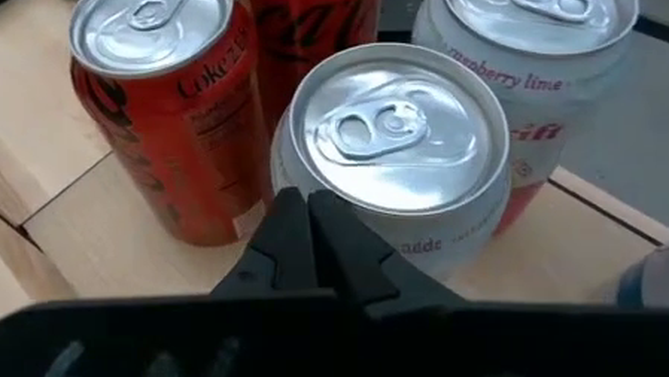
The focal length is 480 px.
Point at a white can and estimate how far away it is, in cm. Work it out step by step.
Location: (528, 12)
Edges: (425, 4), (585, 119)
Size in the image = √((585 - 425)² + (119 - 4)²) = 197 px
Real size ≈ 6.4 cm
Distance = focal length × real size / size in the image = 480 × 6.4 / 197 = 15.6 cm
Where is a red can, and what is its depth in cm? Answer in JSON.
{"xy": [164, 45], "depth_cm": 15.9}
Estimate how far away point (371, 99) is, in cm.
13.7
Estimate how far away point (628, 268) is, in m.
0.206
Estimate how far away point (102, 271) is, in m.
0.235
